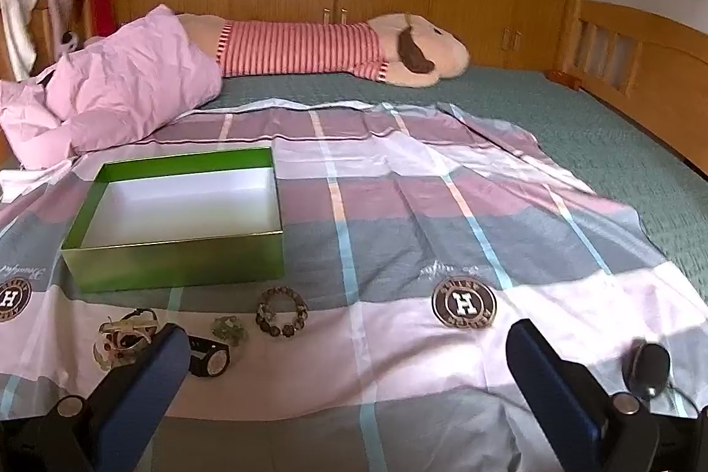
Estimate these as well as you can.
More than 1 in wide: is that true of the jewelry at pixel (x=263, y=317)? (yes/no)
Yes.
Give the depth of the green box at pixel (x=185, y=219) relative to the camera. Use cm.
52.5 cm.
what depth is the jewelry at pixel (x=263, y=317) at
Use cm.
39.7 cm.
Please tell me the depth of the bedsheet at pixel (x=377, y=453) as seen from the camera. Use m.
0.285 m.
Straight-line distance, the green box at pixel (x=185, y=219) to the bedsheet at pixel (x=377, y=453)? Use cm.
41.1 cm.
